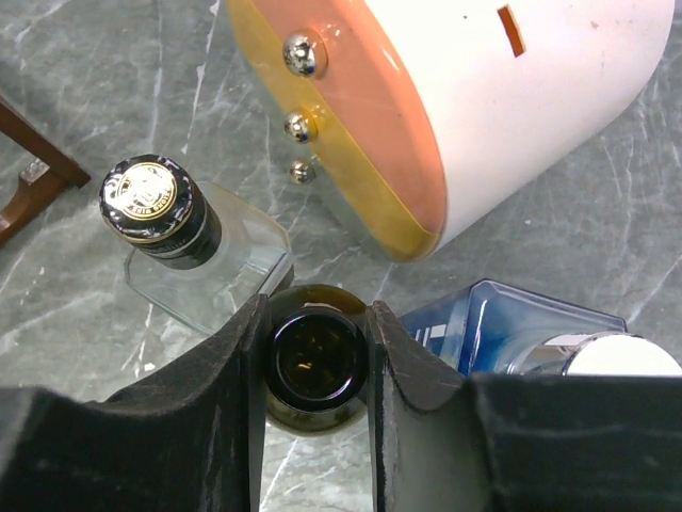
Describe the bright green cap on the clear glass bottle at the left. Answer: That cap is black, not green.
What distance separates the blue bottle at [520, 334] from the camera? Answer: 13.3 cm
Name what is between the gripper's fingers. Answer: A dark glass bottle.
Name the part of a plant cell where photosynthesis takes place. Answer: The chloroplast.
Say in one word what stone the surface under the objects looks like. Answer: Marble
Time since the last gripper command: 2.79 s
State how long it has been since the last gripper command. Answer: It has been 2.79 seconds since the last gripper command.
Based on this photo, what's the distance between the black cap at [156, 206] and the blue bottle at [520, 334]? Answer: 11.3 cm
